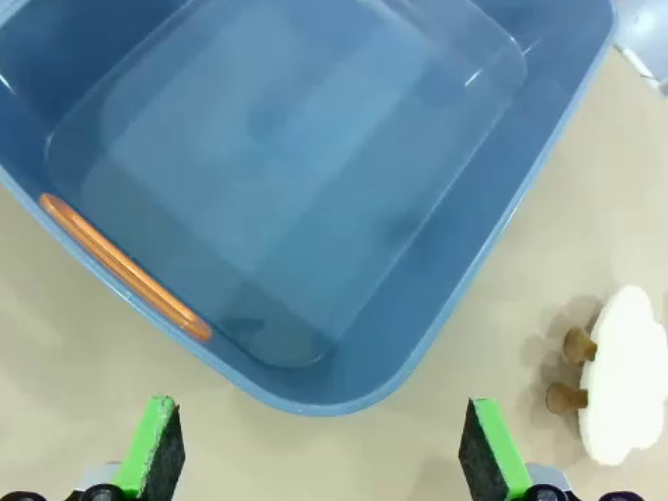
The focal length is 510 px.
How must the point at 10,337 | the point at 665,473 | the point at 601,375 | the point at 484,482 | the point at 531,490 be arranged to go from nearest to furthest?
the point at 531,490 < the point at 484,482 < the point at 10,337 < the point at 601,375 < the point at 665,473

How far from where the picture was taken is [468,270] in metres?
0.17

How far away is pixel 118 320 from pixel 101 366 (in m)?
0.03

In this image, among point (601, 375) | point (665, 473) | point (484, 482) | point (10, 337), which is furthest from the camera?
point (665, 473)

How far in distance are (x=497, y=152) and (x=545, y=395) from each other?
0.14 m

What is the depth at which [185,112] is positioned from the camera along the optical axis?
251 millimetres

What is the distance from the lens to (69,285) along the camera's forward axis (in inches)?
9.09

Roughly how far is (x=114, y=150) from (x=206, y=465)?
0.543 feet

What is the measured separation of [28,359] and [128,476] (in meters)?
0.17

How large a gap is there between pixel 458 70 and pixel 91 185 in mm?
216

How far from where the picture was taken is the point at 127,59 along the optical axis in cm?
24.8

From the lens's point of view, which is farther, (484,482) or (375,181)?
(375,181)

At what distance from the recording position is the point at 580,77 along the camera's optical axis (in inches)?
7.86

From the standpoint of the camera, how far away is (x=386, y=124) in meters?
0.27

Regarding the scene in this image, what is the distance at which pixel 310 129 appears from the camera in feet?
0.86

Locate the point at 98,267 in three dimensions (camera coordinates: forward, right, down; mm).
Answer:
(146, -73, 5)

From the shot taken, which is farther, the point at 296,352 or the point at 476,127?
the point at 476,127

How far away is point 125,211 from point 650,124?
36.4 cm

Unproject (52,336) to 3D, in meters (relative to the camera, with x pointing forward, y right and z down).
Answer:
(0.225, -0.140, 0.042)

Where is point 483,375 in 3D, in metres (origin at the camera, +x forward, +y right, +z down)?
(0.269, 0.084, 0.069)

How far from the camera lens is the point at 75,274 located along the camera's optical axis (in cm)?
23.2

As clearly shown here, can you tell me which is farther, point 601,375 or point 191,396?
point 601,375

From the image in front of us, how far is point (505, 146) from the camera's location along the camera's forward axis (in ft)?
0.76
